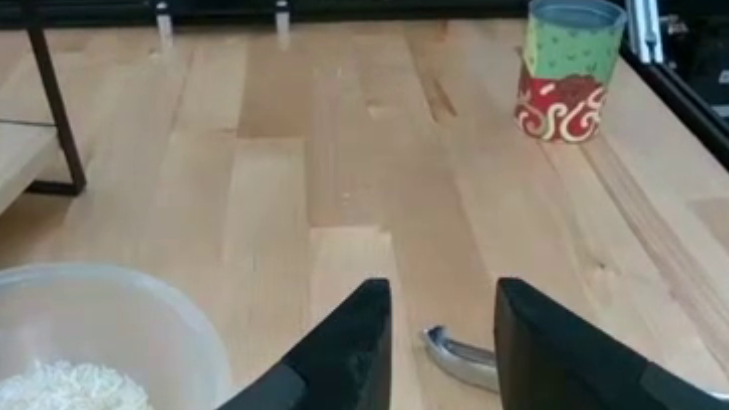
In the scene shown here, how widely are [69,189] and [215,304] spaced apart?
0.135 m

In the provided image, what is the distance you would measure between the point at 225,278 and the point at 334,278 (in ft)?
0.185

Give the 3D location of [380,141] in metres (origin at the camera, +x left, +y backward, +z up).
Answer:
(-0.011, -0.448, 0.044)

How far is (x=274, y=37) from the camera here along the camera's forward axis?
1.920 ft

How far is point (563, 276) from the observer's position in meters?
0.345

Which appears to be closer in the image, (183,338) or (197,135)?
(183,338)

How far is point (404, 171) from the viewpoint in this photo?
419 mm

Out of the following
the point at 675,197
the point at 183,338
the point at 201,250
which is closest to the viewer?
the point at 183,338

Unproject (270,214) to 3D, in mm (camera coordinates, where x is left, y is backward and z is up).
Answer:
(55, -384, -5)

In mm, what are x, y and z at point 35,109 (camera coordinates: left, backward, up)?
(241, -478, 70)

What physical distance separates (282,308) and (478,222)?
128 mm

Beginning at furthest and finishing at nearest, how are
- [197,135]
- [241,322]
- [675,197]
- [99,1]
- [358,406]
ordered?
[99,1], [197,135], [675,197], [241,322], [358,406]

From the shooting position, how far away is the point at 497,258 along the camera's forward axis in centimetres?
35.4

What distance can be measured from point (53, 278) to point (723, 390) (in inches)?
11.63

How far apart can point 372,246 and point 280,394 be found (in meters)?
0.296

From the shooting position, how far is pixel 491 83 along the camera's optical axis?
0.518 meters

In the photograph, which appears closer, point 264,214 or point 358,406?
point 358,406

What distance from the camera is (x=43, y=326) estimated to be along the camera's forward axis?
10.92 inches

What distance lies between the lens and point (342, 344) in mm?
79

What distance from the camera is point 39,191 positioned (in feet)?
1.299

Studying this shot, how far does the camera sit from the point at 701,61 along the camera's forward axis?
0.659 metres

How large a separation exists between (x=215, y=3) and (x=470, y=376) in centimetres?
43.6

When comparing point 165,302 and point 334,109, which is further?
point 334,109
